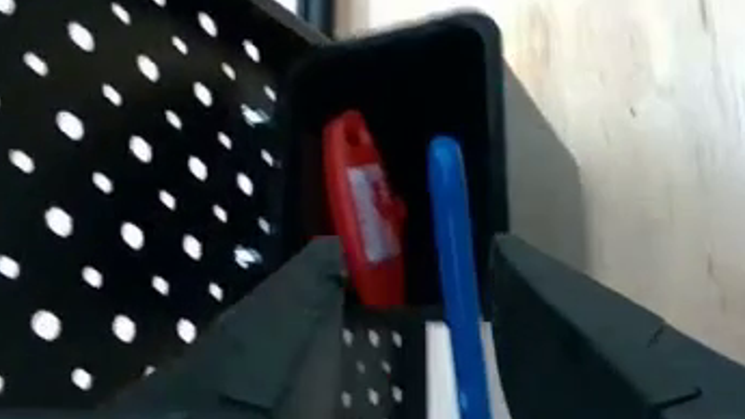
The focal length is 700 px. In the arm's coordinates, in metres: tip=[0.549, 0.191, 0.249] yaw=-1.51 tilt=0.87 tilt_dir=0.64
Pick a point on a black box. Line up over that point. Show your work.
Black box: at (409, 106)
Where the gripper would land: (697, 346)
Offset right in the picture: about -0.058 m
Offset up in the picture: about 0.077 m
Picture right, in the arm's axes = (cos(yaw), sin(yaw)) = (cos(-1.51), sin(-1.51)) = (0.061, -0.998)
Picture up, in the arm's axes = (-sin(yaw), cos(yaw)) = (0.998, 0.061)
Move = offset right * picture right + offset up * picture up = -0.058 * (0.061, -0.998) + 0.077 * (0.998, 0.061) = (0.073, 0.063) m
Target = tip + move = (0.549, 0.191) + (0.073, 0.063) = (0.622, 0.254) m
Distance to move = sqrt(0.073^2 + 0.063^2) = 0.096 m
Already lined up (within 0.02 m)? 0.096 >= 0.02, so no
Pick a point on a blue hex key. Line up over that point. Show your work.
Blue hex key: at (454, 325)
Where the gripper would land: (697, 346)
Offset right in the picture: about -0.029 m
Offset up in the picture: about -0.001 m
Picture right, in the arm's axes = (cos(yaw), sin(yaw)) = (cos(-1.51), sin(-1.51)) = (0.061, -0.998)
Picture up, in the arm's axes = (-sin(yaw), cos(yaw)) = (0.998, 0.061)
Move = offset right * picture right + offset up * picture up = -0.029 * (0.061, -0.998) + (-0.001) * (0.998, 0.061) = (-0.003, 0.029) m
Target = tip + move = (0.549, 0.191) + (-0.003, 0.029) = (0.546, 0.220) m
Distance to move = sqrt((-0.003)^2 + 0.029^2) = 0.029 m
Already lined up (within 0.02 m)? 0.029 >= 0.02, so no
